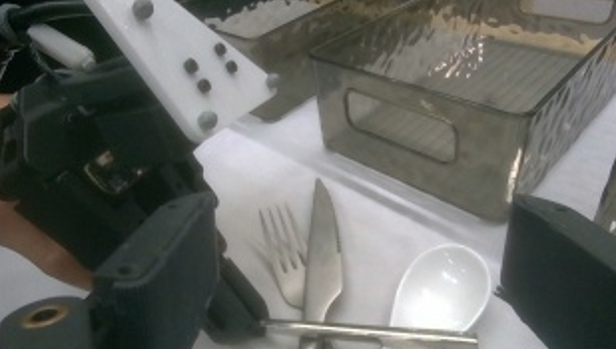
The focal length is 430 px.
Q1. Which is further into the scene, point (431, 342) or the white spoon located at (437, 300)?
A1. The white spoon located at (437, 300).

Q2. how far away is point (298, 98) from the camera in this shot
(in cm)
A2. 39.5 cm.

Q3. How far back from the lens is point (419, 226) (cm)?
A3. 26.2 cm.

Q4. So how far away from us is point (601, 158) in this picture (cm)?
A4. 29.0 cm.

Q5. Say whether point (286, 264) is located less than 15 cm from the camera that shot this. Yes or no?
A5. No.

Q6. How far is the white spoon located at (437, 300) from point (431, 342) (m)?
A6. 0.035 m.

